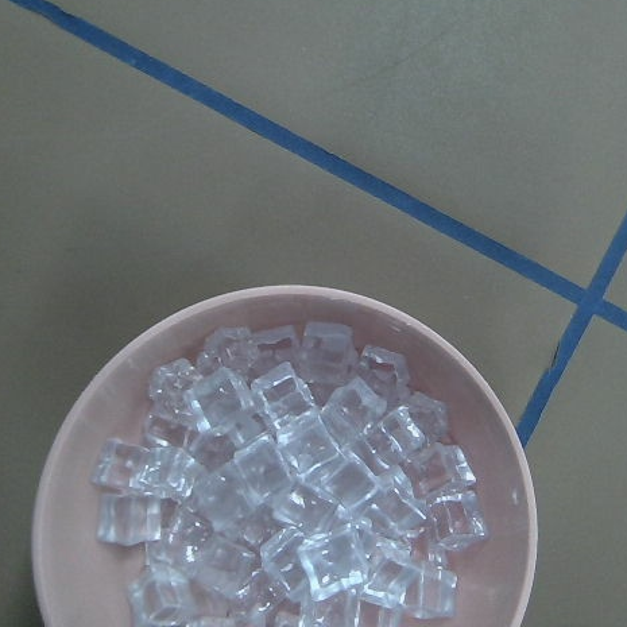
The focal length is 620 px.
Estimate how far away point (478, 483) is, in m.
0.296
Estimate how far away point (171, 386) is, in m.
0.295
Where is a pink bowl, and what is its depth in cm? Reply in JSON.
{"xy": [82, 573], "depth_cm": 27.6}
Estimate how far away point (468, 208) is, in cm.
35.6
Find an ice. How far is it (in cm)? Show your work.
Position in the image: (333, 562)
Edges: (304, 571), (362, 553)
Apparent size = √((362 - 304)² + (571 - 553)²) = 61 px
True size ≈ 2.9 cm
Distance = focal length × true size / apparent size = 620 × 2.9 / 61 = 29.5 cm
